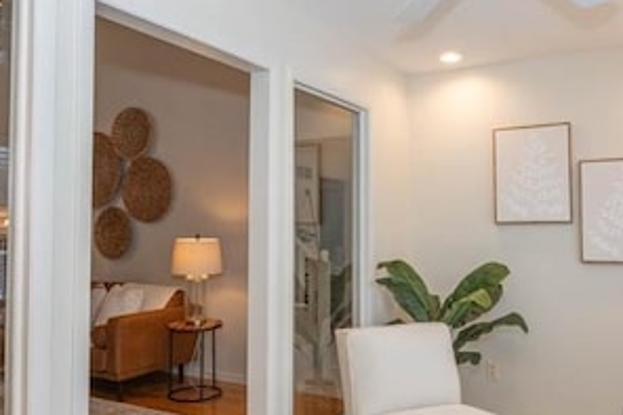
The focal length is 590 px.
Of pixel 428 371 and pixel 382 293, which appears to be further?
pixel 382 293

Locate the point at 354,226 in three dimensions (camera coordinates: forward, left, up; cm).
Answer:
(395, -28, -15)

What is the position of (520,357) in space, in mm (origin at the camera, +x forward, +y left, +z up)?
(4099, -1473, -1070)

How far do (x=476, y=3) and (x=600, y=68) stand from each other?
131cm

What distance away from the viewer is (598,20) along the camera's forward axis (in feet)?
11.6

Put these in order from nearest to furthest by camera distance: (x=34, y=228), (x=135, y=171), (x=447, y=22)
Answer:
(x=34, y=228)
(x=447, y=22)
(x=135, y=171)

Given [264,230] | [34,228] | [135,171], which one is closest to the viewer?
[34,228]

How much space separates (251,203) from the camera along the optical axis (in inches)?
120

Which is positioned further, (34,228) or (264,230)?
(264,230)

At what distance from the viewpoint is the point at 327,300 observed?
3.74m

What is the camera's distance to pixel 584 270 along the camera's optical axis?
3.97 m

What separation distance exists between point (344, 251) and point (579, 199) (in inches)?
63.3

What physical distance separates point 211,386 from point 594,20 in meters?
4.04

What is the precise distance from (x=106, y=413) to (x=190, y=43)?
3009 millimetres

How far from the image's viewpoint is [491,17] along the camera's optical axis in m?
3.47

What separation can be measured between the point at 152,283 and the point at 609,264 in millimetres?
4117

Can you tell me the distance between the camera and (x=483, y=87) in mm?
4381

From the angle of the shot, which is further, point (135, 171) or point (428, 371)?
point (135, 171)

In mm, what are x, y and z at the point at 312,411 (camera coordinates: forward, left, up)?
(3456, -4, -1255)

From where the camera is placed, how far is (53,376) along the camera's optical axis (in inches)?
73.1

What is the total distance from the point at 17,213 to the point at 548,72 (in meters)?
3.58

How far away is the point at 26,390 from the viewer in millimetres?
1781

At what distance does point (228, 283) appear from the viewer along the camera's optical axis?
5.56 m
